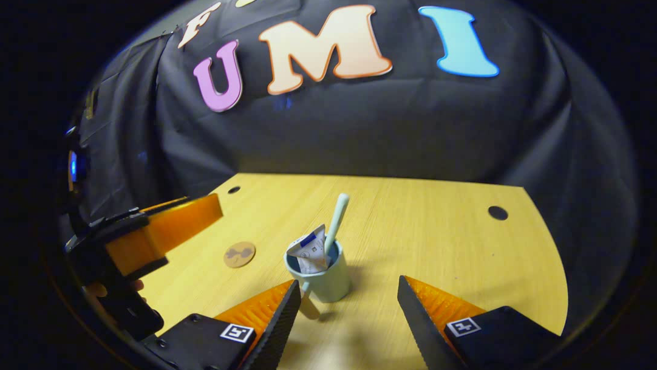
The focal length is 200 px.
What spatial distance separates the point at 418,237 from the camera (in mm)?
333

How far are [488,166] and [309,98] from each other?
558 mm

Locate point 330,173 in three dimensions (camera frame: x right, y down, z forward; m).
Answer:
(0.005, -0.043, 0.641)

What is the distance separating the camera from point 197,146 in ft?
2.236

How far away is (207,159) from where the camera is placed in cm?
72.9

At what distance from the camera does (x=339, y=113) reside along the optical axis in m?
0.502

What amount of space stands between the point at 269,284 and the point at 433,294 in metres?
0.293

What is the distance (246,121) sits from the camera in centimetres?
62.3

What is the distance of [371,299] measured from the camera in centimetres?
23.6

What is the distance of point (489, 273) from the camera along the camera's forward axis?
0.678 feet

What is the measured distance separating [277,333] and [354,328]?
18.9 centimetres

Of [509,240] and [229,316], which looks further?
[509,240]

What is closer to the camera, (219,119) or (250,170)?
(219,119)

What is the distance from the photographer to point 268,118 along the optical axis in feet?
1.941

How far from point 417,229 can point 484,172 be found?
1.037 ft

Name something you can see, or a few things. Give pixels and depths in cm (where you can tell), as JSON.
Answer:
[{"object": "wooden desktop", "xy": [445, 242], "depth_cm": 30.0}, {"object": "white toothpaste", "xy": [308, 251], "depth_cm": 19.2}, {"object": "small round brown coaster", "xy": [239, 255], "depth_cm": 37.0}, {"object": "pale mint toothbrush", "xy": [337, 217]}, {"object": "pale blue-green cup", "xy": [323, 276], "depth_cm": 20.5}]

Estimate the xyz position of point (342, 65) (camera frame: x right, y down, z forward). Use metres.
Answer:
(0.026, -0.354, 0.415)

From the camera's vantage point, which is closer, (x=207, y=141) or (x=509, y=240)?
(x=509, y=240)
